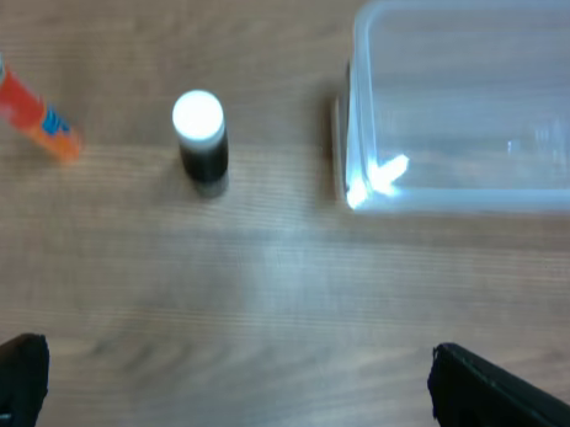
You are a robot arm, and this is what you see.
(1) Estimate the camera's range to the container near (480, 111). Use millimetres.
Solution: roughly 345 mm
(2) What direction, left or right, puts the gripper in line with the container near (480, 111)?
Solution: right
